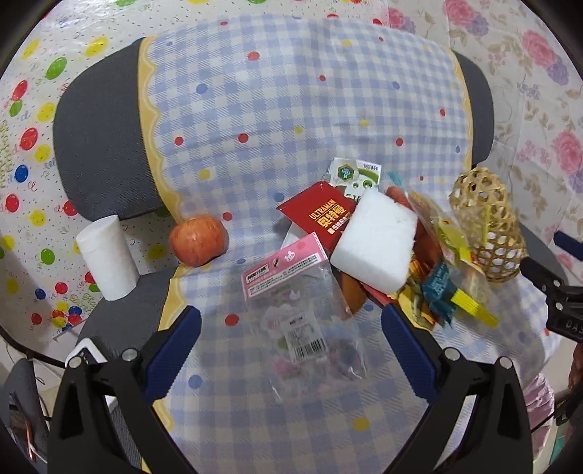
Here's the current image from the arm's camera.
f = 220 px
Find which of the surface at (x=152, y=347) and the surface at (x=451, y=86) lies farther from the camera.
The surface at (x=451, y=86).
How far into the scene is the surface at (x=441, y=270), counting from the camera in centimeters? No need to be exact.
About 17 cm.
From where this photo was taken, how far away is the surface at (x=449, y=259) in centimeters? No need to be exact.
About 17 cm.
the camera and the surface at (x=246, y=154) less than 20 cm apart?
No.
What's the range from the camera to the surface at (x=301, y=427) in centimeters? No need to be exact.
About 13 cm.
How far does the surface at (x=122, y=315) lie from the point of view of this shot in centimeters? No need to be exact.
About 23 cm.
